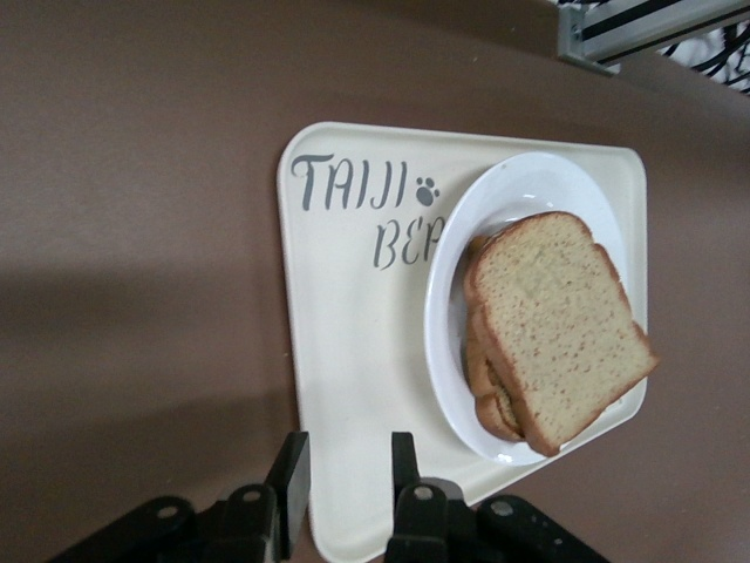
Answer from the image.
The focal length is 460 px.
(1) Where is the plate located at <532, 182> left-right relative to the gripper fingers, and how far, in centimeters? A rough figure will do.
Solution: Right 12 centimeters
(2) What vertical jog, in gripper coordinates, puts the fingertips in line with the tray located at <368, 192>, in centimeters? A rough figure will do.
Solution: Up 11 centimeters
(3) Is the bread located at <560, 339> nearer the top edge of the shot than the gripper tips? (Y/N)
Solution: Y
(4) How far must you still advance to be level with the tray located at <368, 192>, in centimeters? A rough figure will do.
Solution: 13 centimeters
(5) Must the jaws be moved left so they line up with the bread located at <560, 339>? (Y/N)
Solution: N
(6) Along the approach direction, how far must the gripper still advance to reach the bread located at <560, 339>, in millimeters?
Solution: 136 millimeters
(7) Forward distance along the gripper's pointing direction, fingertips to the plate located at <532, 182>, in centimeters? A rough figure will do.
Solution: 17 centimeters
